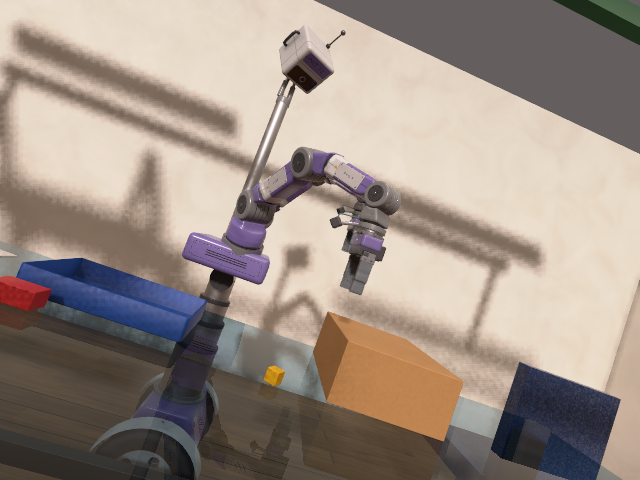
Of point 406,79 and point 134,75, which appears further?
point 406,79

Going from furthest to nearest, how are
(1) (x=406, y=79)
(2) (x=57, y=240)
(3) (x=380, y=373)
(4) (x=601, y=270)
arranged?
(4) (x=601, y=270)
(1) (x=406, y=79)
(2) (x=57, y=240)
(3) (x=380, y=373)

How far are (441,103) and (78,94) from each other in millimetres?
2835

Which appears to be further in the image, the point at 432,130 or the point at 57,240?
the point at 432,130

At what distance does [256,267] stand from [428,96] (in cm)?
248.8

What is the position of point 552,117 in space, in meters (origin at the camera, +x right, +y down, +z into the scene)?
(2.063, -1.087, 3.252)

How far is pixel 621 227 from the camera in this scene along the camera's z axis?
334.3cm

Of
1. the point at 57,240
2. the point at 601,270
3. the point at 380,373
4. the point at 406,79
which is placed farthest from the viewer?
the point at 601,270

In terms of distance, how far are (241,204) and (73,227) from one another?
2074 mm

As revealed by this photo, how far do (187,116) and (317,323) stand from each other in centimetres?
189.9

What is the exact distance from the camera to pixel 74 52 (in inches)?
106.03

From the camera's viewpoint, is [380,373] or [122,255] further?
[122,255]

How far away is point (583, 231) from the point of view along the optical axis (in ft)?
10.781

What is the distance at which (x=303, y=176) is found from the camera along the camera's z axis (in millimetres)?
1051

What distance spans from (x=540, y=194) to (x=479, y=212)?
60.3 centimetres

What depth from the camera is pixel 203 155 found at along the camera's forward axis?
9.247 ft

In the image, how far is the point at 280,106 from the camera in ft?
4.866

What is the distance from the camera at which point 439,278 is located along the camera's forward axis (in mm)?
3086

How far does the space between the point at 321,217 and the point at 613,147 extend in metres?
2.770

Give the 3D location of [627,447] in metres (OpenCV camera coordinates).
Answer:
(2.489, 1.679, 2.966)

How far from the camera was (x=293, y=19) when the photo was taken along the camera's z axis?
2.928 metres

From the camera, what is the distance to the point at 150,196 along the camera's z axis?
2760 mm

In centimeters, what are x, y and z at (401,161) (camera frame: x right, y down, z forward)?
(67.7, -65.3, 304.7)
